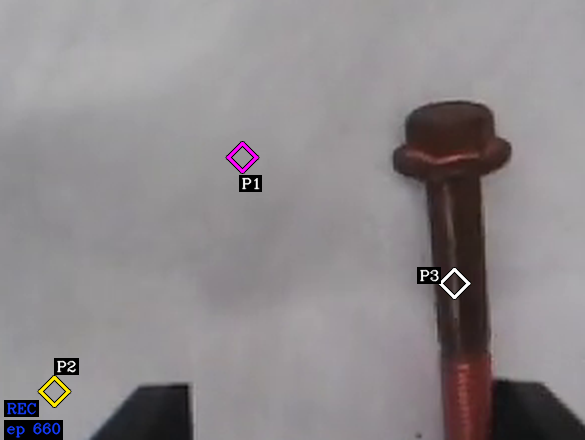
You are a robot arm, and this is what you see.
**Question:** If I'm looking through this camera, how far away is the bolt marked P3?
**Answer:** Roughly 16.9 centimeters.

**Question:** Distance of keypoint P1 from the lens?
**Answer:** Roughly 17.0 centimeters.

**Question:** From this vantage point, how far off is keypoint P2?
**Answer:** Roughly 17.7 centimeters.

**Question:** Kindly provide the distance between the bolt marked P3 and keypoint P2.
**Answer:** Roughly 7.3 centimeters.

